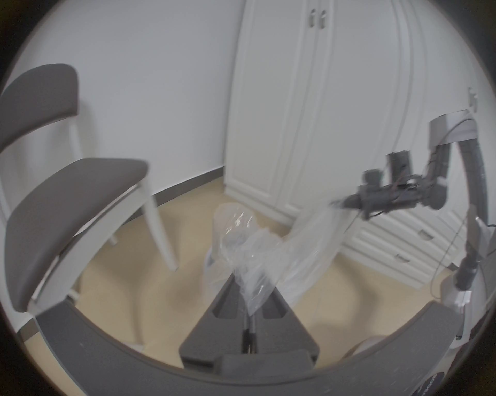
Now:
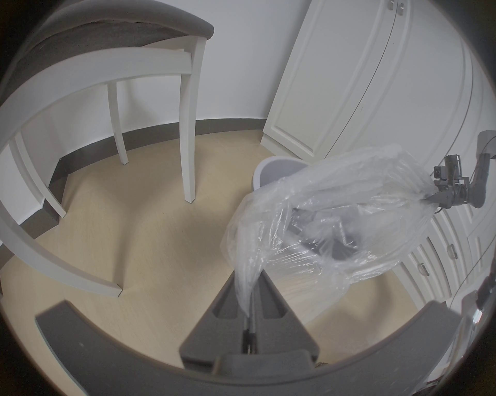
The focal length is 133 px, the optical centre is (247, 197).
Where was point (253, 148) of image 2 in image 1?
[218, 199]
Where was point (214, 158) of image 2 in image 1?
[187, 223]
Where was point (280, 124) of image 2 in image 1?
[236, 175]
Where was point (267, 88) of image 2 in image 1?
[219, 140]
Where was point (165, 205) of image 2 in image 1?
[158, 276]
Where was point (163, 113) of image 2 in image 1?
hidden
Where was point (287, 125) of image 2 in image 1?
[241, 175]
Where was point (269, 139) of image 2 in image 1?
[231, 189]
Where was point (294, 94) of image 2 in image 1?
[239, 147]
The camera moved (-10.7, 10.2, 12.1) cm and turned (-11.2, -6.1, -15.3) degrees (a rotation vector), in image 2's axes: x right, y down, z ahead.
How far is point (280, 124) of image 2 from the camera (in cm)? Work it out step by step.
In image 1: (236, 175)
Lens distortion: too large to triangulate
Depth by eye ≈ 66.5 cm
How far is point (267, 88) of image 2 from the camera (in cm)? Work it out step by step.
In image 1: (219, 140)
Lens distortion: too large to triangulate
Depth by eye ≈ 75.5 cm
